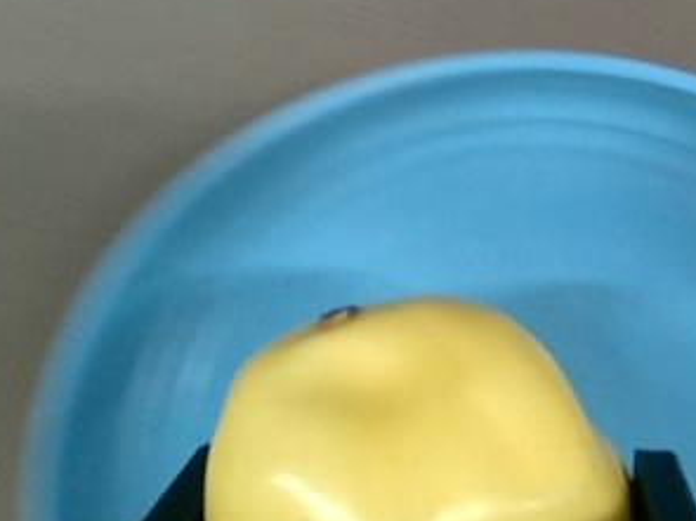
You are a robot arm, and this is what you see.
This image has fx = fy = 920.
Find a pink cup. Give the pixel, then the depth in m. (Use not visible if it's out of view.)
not visible

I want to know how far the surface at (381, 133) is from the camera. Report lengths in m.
0.174

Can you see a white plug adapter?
No.

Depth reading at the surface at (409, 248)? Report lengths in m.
0.184

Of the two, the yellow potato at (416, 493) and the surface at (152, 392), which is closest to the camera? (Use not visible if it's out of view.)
yellow potato at (416, 493)

